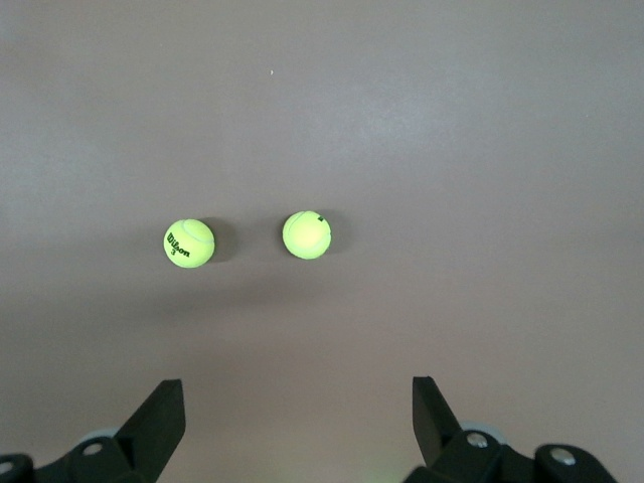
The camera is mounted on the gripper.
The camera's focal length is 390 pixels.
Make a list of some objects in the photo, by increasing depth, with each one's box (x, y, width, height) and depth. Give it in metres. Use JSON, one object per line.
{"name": "yellow tennis ball", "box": [164, 219, 51, 49], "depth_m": 0.521}
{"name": "yellow tennis ball", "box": [283, 211, 48, 49], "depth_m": 0.525}

